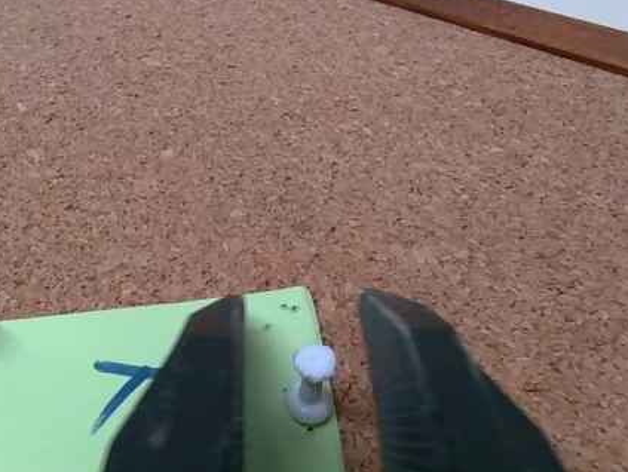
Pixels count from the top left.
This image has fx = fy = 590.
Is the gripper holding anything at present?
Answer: The gripper does not appear to be holding anything, as its fingers are open on either side of the pushpin.
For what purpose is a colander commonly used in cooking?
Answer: A colander is commonly used to drain liquid from foods such as pasta or washed vegetables.
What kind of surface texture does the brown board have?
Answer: The board has a speckled, granular cork texture.
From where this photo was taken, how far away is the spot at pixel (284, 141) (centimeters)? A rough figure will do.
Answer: 15
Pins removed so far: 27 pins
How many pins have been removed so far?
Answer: So far, 27 pins have been removed.
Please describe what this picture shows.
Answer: The picture shows a cork board with a wooden edge, on which a pale green note bearing blue marks is fixed with a white pushpin, with two dark gripper fingers in the foreground.
